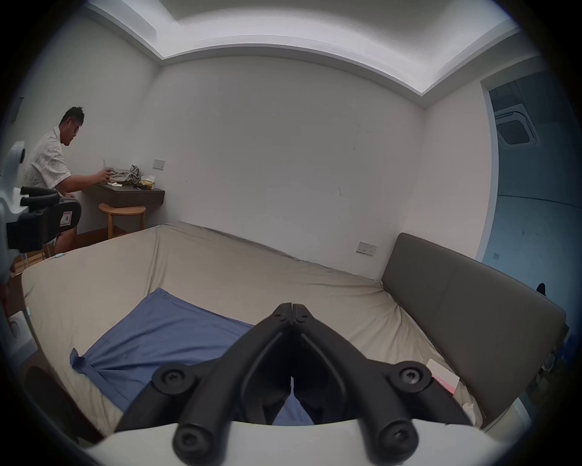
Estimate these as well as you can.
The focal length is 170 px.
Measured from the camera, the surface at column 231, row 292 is 0.73 m away.
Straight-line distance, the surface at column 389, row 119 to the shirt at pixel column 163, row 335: 2.06 m.
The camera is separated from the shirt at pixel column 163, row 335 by 0.37 m.
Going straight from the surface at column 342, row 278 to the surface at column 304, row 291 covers 0.49 m.
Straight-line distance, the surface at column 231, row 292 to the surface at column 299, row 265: 0.69 m.
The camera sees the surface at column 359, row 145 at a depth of 1.28 m.
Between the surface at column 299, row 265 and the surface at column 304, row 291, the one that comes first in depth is the surface at column 304, row 291.
